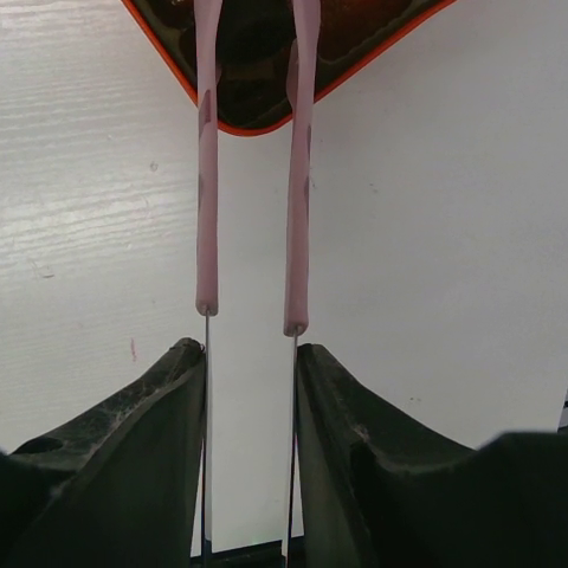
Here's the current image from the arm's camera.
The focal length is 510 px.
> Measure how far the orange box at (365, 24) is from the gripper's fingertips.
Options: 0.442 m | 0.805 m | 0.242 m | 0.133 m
0.133 m
